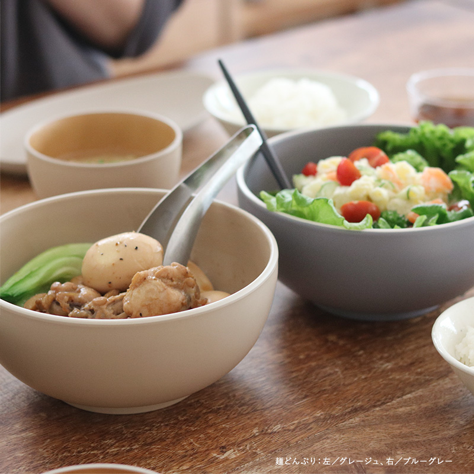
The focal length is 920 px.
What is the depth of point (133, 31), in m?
0.978
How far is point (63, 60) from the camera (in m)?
0.992
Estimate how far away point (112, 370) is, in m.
0.454
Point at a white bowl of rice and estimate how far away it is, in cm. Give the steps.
Pixel: (293, 100)
Opposite edges: (203, 101), (378, 98)
Apparent span = sqrt((378 - 203)^2 + (101 - 98)^2) = 175 px
Real span: about 15.0 cm
Distance = focal length * real span / apparent span = 920 * 15.0 / 175 = 78.9 cm
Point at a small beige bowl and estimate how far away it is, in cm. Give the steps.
Pixel: (103, 151)
Opposite edges: (26, 157), (181, 147)
Apparent span = sqrt((181 - 26)^2 + (157 - 147)^2) = 155 px
Real span: about 11.1 cm
Distance = focal length * real span / apparent span = 920 * 11.1 / 155 = 65.9 cm
